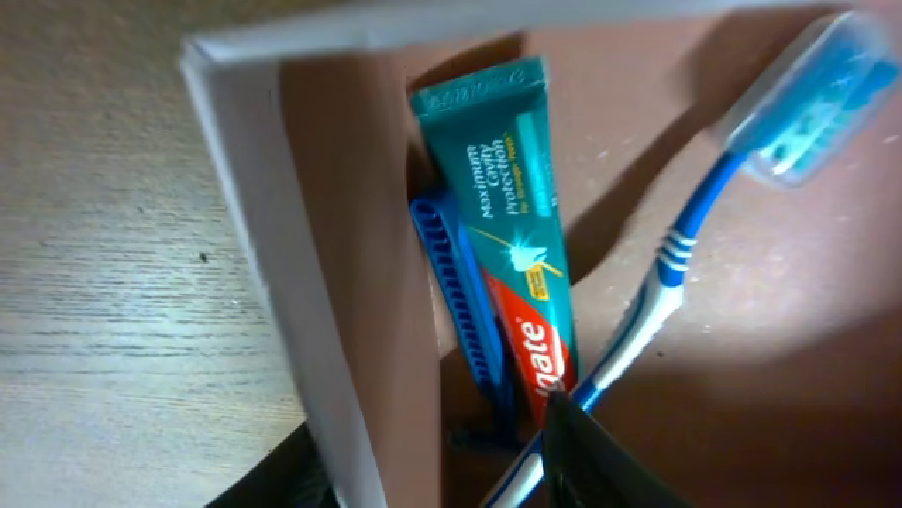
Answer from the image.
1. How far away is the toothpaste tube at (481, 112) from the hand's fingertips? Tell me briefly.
roughly 0.073 m
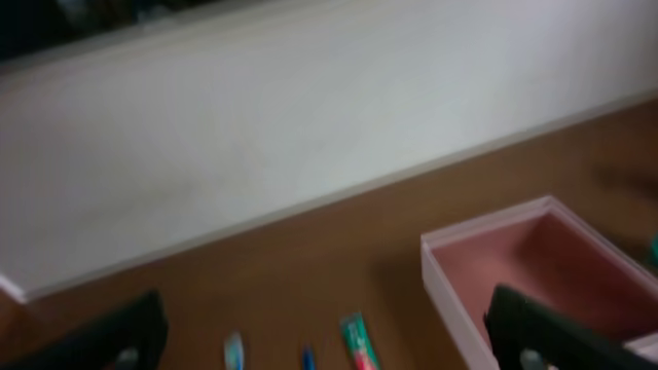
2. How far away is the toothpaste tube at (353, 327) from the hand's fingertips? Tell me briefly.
roughly 0.406 m
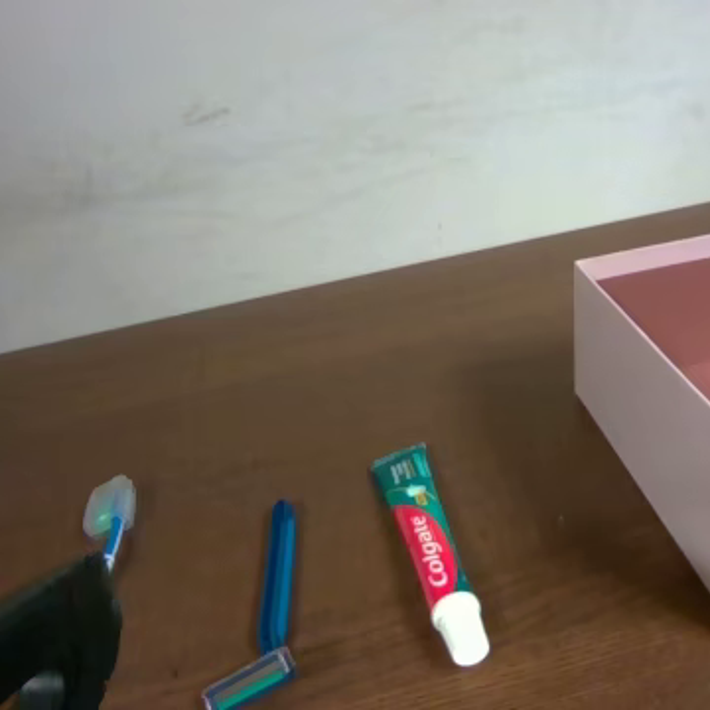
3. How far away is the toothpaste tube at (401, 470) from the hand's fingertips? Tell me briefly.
roughly 0.266 m
